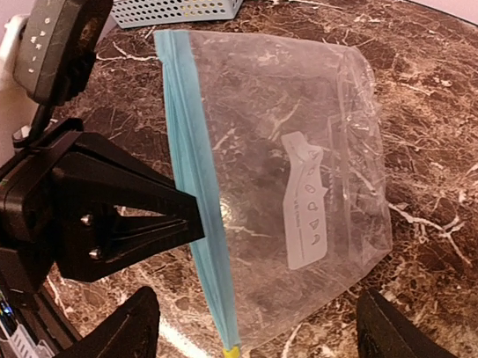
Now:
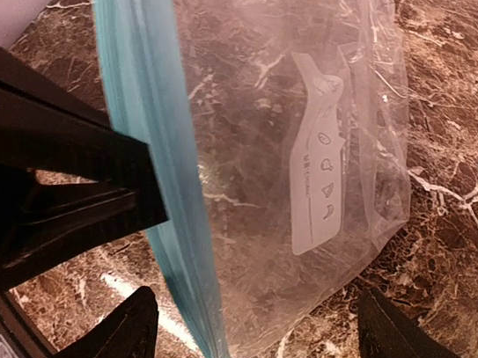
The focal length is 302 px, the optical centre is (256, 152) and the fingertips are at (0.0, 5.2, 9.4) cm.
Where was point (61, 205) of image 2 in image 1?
[138, 228]
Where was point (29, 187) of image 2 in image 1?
[115, 217]
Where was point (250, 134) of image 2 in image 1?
[265, 178]
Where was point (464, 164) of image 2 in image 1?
[445, 199]
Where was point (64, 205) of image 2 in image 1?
[141, 228]
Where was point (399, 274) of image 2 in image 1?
[384, 292]
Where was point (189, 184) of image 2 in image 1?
[216, 219]
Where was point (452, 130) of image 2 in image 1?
[435, 170]
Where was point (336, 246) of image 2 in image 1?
[331, 268]
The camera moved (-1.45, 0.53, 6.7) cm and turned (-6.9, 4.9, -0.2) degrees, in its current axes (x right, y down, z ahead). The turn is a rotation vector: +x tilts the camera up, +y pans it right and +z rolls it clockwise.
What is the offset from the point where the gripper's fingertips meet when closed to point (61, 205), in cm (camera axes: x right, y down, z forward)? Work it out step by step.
Match in image 1: (138, 228)
Lens distortion: too large to triangulate
Depth by eye ≈ 7.7 cm
Right of the camera ≈ -5.9 cm
Down from the camera ≈ 1.6 cm
From the fingertips = (right, down, depth) − fingertips = (-5.9, 1.6, 7.7) − (0.0, 5.2, 9.4) = (-5.9, -3.6, -1.7) cm
Between the fingers? no
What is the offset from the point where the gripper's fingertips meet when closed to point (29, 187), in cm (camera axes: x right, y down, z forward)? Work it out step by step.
Match in image 1: (115, 217)
Lens distortion: too large to triangulate
Depth by eye ≈ 8.4 cm
Right of the camera ≈ -7.9 cm
Down from the camera ≈ 1.2 cm
From the fingertips = (right, down, depth) − fingertips = (-7.9, 1.2, 8.4) − (0.0, 5.2, 9.4) = (-7.9, -4.0, -1.0) cm
Between the fingers? no
